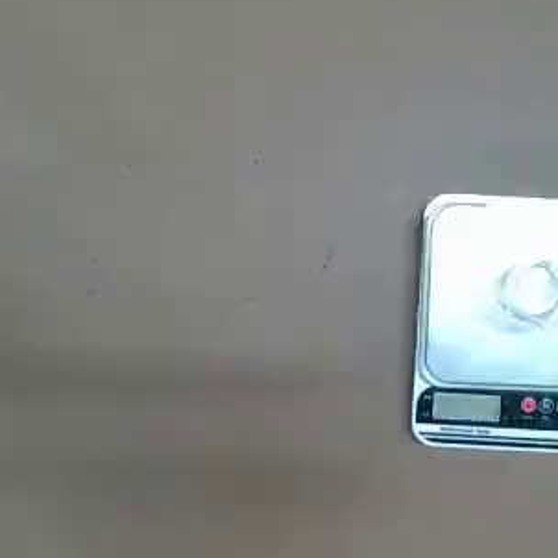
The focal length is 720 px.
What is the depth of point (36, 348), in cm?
60.4
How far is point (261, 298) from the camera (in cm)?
59.5
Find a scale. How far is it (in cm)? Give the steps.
Location: (514, 265)
Opposite edges: (502, 448), (518, 199)
Apparent size = √((518 - 502)² + (448 - 199)²) = 250 px
True size ≈ 20.0 cm
Depth = focal length × true size / apparent size = 720 × 20.0 / 250 = 57.6 cm
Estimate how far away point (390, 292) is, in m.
0.593
